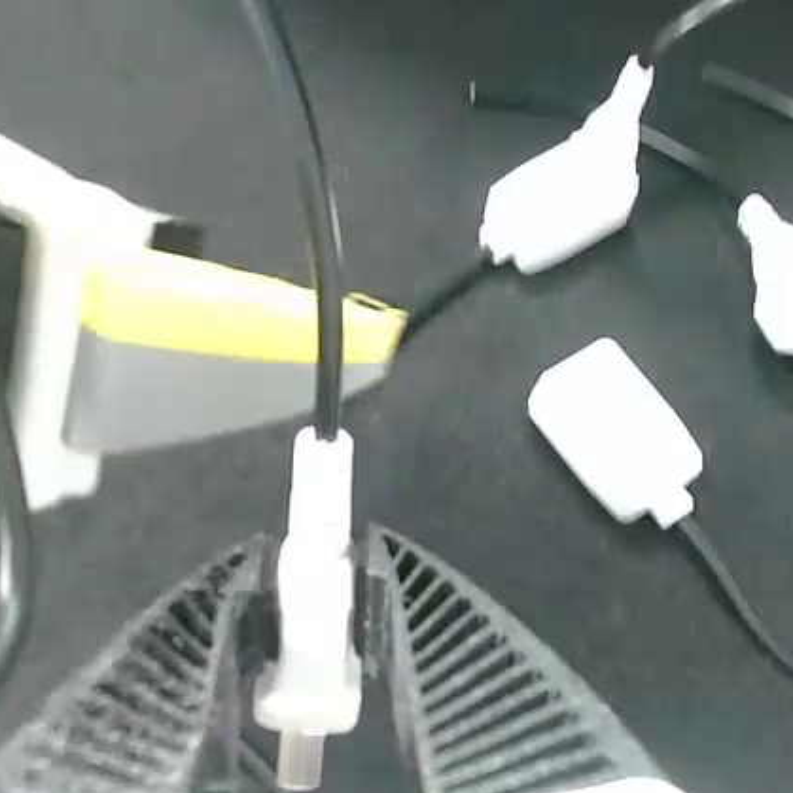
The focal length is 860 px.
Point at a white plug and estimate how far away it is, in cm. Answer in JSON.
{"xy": [570, 197], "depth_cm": 30.3}
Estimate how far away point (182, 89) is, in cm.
35.1
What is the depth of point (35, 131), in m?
0.341
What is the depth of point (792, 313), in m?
0.275
